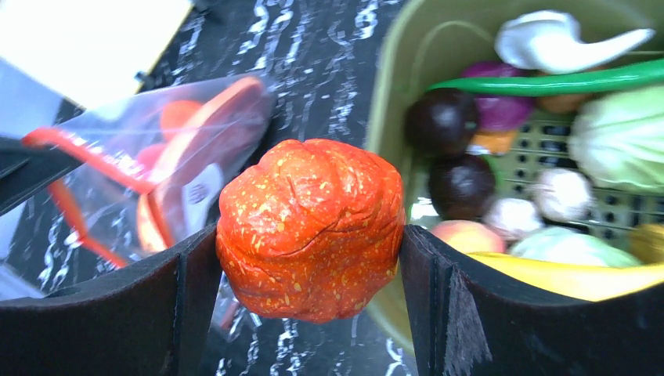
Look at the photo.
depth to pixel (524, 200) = 30.8 cm
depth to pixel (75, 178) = 31.8 cm
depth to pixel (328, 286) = 12.7 cm
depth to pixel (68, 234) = 57.4 cm
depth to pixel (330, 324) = 39.9 cm
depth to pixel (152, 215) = 28.0 cm
